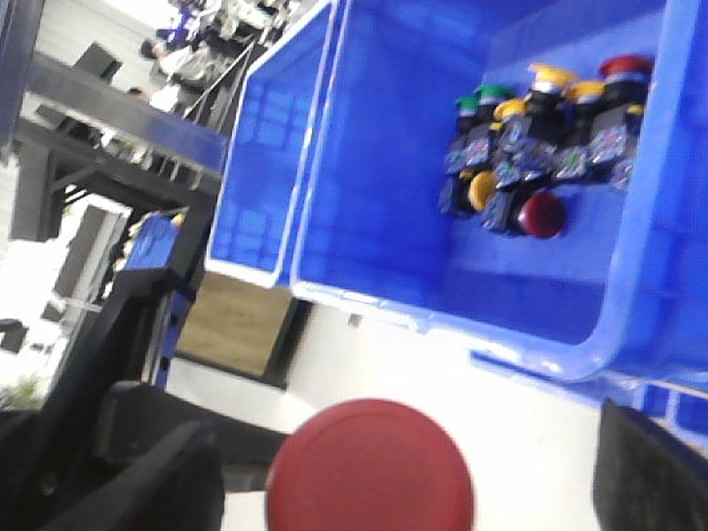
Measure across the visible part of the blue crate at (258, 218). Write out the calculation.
Actual size ≈ 32.3 cm
Edge pixels: (245, 281), (298, 22)
Apparent size = √((298 − 245)² + (281 − 22)²) = 264 px
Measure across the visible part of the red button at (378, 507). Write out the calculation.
Actual size ≈ 3.7 cm
Edge pixels: (267, 507), (472, 507)
Apparent size = 472 − 267 = 205 px
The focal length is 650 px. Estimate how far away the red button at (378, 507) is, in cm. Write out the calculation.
Depth = focal length × actual size ÷ apparent size = 650 × 3.7 ÷ 205 = 11.7 cm
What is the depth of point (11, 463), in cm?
16.9
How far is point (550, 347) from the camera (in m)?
0.275
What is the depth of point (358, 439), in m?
0.124
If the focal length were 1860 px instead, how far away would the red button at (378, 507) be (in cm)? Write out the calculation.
Depth = focal length × actual size ÷ apparent size = 1860 × 3.7 ÷ 205 = 33.6 cm
